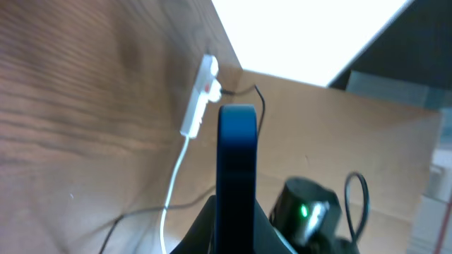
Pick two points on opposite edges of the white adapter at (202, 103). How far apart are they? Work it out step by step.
True size: about 20.5 cm
Edges: (192, 138), (216, 60)
Apparent size = sqrt((216 - 192)^2 + (138 - 60)^2) = 82 px
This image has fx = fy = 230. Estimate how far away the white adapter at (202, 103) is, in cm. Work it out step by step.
Depth = focal length * true size / apparent size = 230 * 20.5 / 82 = 57.5 cm
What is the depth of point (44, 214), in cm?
25.6
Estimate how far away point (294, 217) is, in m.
0.27
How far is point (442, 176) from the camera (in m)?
2.51
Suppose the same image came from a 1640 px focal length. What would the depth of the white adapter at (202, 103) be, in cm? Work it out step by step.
Depth = focal length * true size / apparent size = 1640 * 20.5 / 82 = 410.0 cm
